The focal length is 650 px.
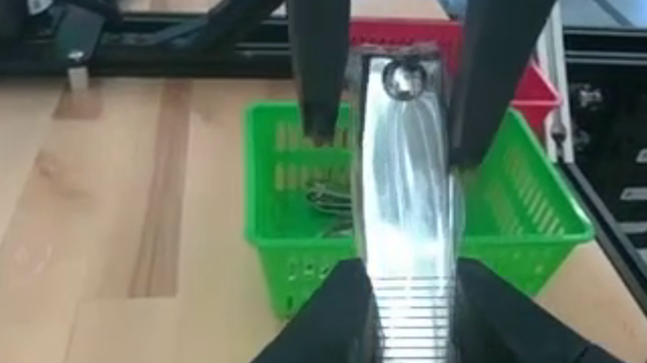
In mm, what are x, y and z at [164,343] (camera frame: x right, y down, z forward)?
(-69, 71, 291)

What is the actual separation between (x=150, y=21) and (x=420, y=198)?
0.450m

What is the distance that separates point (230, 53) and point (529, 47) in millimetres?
395

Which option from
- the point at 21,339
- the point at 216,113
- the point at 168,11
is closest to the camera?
the point at 21,339

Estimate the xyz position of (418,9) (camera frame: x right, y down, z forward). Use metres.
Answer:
(0.090, -0.163, 0.612)

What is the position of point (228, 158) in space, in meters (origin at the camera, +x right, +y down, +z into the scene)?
(-0.058, -0.014, 0.408)

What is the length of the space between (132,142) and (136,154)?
1.5 centimetres

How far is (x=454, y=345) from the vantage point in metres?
0.092

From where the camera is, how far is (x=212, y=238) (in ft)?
1.139

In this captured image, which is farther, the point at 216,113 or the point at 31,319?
the point at 216,113

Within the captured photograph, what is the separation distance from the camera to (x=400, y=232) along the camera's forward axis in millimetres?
104

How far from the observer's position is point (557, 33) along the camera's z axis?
0.442 metres

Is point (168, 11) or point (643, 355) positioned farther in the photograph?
point (168, 11)

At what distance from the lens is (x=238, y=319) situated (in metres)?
0.305

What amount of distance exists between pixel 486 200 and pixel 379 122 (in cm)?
27.2

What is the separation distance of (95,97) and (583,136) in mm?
399

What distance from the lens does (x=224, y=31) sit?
47.5 centimetres

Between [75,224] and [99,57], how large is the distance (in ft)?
0.536

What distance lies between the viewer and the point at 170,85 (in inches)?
18.71

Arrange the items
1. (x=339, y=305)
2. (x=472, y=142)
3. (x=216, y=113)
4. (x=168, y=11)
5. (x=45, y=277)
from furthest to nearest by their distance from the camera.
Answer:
(x=168, y=11) → (x=216, y=113) → (x=45, y=277) → (x=472, y=142) → (x=339, y=305)

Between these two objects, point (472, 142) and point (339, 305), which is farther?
point (472, 142)

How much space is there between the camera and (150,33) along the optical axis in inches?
20.14

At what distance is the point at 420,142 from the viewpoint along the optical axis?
0.366 ft
